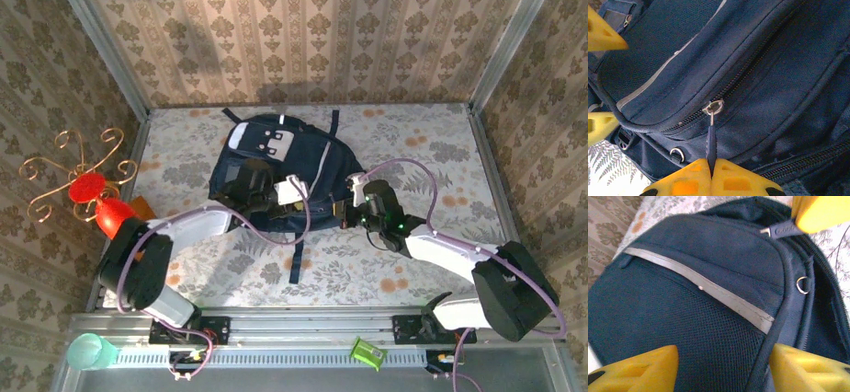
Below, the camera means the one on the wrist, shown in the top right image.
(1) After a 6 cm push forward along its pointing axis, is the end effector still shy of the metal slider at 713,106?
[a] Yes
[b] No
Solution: b
